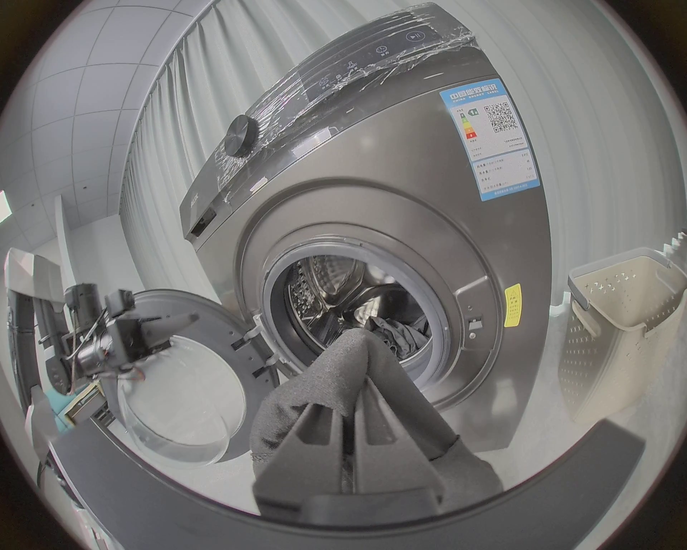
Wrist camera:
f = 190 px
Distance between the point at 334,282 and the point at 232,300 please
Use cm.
32.9 cm or so.
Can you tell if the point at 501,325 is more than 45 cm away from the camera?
No.
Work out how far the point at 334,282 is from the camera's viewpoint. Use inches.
Roughly 24.4 in from the viewpoint.
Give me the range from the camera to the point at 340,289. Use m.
0.620 m.
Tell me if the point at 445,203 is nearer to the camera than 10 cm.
No.
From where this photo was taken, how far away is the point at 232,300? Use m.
Looks like 0.371 m.
